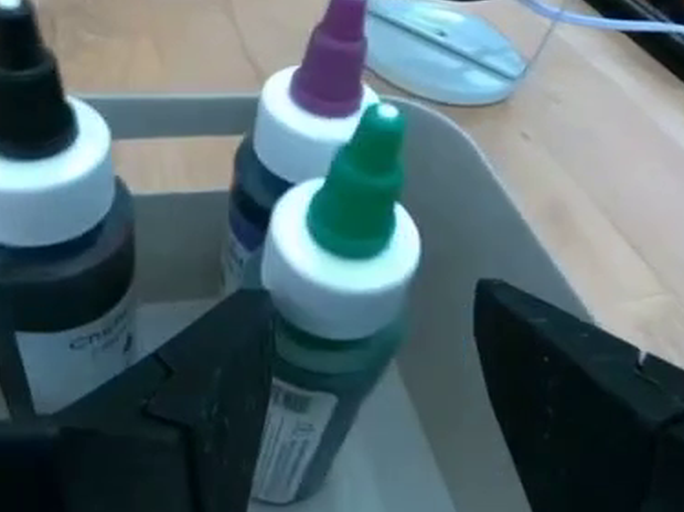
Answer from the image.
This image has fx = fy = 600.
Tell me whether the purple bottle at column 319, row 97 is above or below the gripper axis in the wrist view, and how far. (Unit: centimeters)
up 3.3 cm

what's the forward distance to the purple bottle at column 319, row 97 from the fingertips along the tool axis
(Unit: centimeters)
2.1 cm

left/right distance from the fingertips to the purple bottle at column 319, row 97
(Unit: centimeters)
left 1.1 cm

